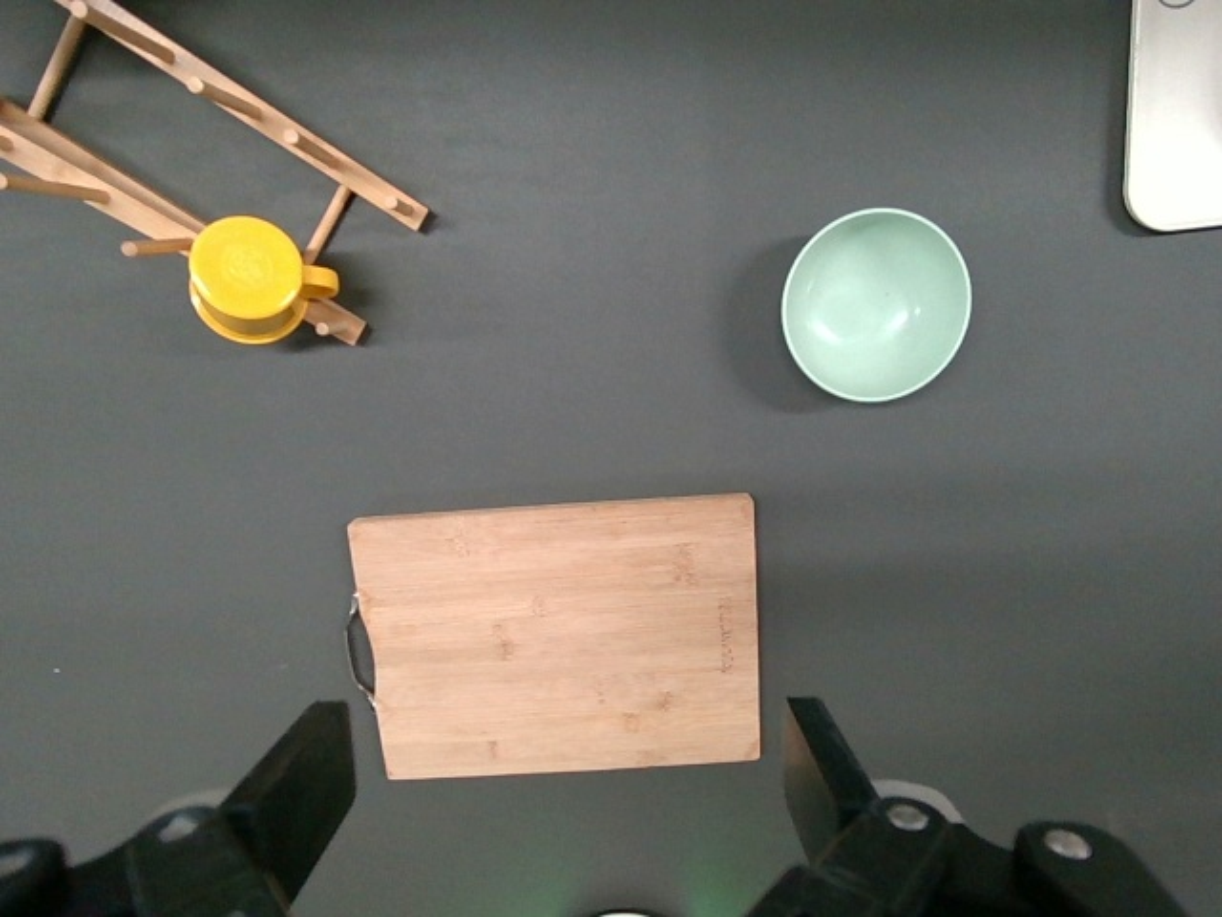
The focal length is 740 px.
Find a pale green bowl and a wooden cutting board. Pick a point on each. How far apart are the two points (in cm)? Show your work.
Pale green bowl: pixel (875, 304), depth ≈ 56.1 cm
Wooden cutting board: pixel (579, 635), depth ≈ 62.0 cm
Gap across the image ≈ 34.9 cm
Depth gap = 62.0 - 56.1 = 5.9 cm
Total distance = √(gap across the image² + depth gap²) = √(34.9² + 5.9²) = 35.4 cm
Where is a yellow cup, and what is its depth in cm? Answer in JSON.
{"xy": [252, 285], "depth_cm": 46.9}
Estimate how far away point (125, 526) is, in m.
0.616
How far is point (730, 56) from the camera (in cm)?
53.8
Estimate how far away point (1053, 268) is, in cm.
56.8
